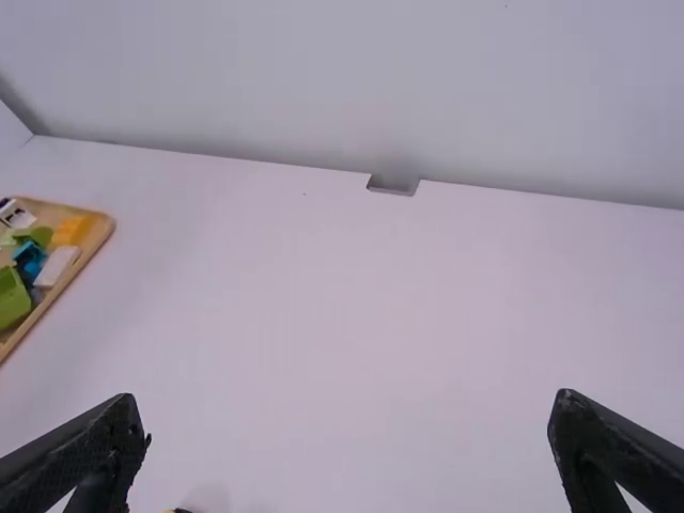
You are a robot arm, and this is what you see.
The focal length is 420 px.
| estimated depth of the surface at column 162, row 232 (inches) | 22.6 |
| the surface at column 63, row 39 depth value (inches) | 24.0 |
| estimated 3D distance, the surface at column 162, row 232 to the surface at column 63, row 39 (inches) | 13.1 |
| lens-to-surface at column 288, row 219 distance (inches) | 21.3 |
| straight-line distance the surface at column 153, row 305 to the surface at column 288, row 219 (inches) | 7.6 |
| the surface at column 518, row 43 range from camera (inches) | 15.4 |
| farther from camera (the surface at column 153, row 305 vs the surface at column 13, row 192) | surface at column 13, row 192 |
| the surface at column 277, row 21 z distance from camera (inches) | 18.3 |
